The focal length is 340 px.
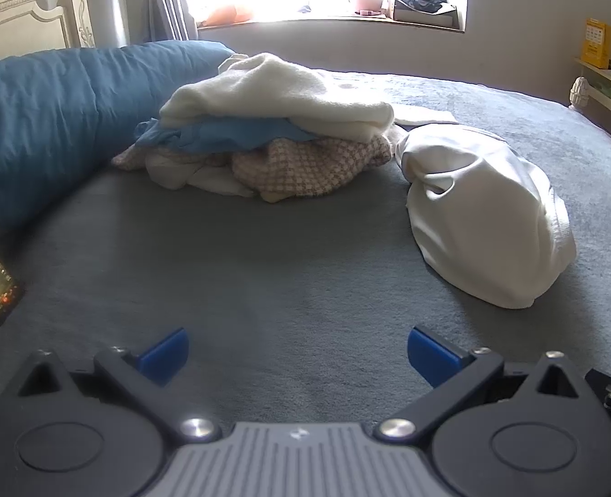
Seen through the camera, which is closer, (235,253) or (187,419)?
(187,419)

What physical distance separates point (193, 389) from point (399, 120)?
0.658m

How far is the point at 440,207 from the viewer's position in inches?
13.91

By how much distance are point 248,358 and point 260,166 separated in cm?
26.8

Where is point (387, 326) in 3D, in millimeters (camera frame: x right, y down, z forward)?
(85, 80, 335)

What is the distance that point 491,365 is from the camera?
84 mm

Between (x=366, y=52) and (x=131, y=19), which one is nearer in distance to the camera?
(x=131, y=19)

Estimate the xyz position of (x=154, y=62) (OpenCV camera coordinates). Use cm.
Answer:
(-39.0, -48.4, 71.7)

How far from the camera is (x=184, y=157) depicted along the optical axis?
0.499 meters

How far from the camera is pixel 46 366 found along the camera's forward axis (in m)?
0.073

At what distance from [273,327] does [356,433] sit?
11.77 inches

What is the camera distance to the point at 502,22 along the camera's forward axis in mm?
1250

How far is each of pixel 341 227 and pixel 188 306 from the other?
222 mm

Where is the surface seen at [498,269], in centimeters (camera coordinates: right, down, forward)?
(20.7, 2.3, 32.0)

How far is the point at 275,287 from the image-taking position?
1.281 feet

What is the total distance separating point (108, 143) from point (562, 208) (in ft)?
2.629

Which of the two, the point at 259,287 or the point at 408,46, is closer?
the point at 259,287

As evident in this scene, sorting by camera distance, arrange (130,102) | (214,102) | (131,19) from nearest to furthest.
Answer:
(214,102) → (130,102) → (131,19)

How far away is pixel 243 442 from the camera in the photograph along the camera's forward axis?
2.28 inches

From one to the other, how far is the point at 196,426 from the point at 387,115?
0.494m

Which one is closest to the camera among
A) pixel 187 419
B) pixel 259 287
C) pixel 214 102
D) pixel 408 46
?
pixel 187 419

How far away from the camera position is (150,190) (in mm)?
553

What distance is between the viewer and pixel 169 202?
52.3 centimetres
